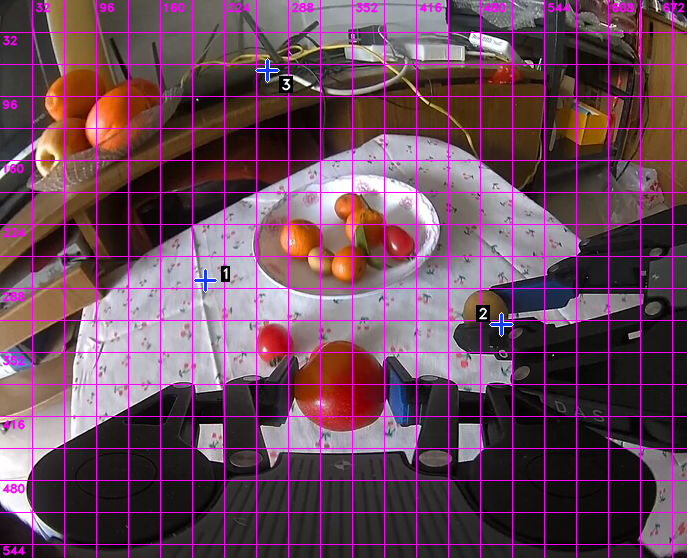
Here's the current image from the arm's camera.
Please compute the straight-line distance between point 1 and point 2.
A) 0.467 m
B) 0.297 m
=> B
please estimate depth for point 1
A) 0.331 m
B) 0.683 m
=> A
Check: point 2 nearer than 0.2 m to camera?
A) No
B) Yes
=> B
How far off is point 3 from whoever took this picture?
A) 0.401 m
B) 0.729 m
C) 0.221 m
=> A
